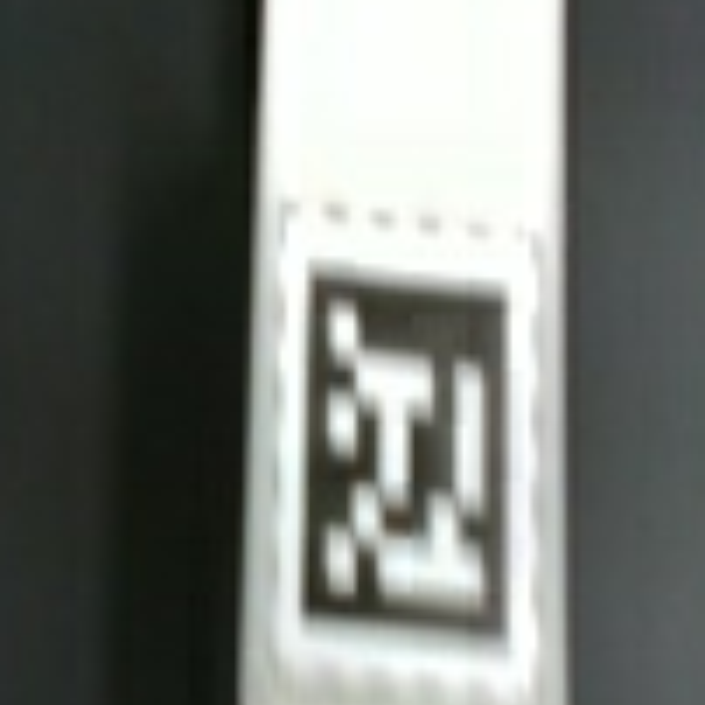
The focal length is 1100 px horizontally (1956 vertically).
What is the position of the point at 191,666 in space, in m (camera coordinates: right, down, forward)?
(-0.019, 0.021, 0.132)

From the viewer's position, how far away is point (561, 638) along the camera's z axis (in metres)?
0.107

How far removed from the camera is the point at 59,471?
0.133 m

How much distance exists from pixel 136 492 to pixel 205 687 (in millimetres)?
16

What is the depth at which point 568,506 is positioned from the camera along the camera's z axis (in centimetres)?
14.1

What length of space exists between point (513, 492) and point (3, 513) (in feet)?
0.206

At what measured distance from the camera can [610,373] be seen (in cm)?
14.5

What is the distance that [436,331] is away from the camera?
0.111 m

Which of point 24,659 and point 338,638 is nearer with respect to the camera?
point 338,638

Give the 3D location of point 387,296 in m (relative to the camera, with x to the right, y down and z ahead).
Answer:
(0.003, -0.003, 0.111)

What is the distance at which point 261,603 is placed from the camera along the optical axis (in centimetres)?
10.5

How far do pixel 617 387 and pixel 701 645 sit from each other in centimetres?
2.1

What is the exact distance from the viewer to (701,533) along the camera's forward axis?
0.469 feet

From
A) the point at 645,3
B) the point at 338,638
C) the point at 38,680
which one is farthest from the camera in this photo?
the point at 645,3

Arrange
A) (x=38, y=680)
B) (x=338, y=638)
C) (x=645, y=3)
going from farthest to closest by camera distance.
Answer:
(x=645, y=3) → (x=38, y=680) → (x=338, y=638)

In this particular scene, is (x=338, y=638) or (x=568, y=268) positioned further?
(x=568, y=268)

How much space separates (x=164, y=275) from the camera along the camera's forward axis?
0.139 m

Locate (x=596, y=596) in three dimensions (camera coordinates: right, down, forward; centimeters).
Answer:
(3.0, 1.7, 14.0)

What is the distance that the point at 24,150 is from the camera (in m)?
0.139

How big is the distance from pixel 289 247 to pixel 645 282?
5.7 centimetres

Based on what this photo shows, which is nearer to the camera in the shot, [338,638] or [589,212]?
[338,638]

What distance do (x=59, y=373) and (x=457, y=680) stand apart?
0.058 meters
